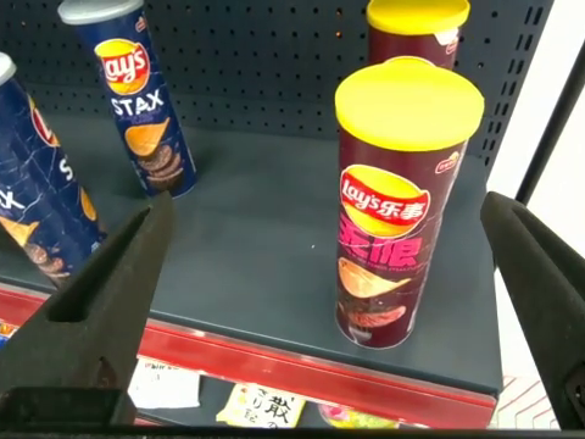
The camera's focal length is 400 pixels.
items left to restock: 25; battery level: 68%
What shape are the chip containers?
Tall cylinders
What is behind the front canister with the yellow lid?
Another maroon canister with a yellow lid is behind it.
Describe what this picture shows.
A gripper's two dark fingers reach toward a store shelf holding blue and maroon Lay's chip canisters.
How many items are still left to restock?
25 items
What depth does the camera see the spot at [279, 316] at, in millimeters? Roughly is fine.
347
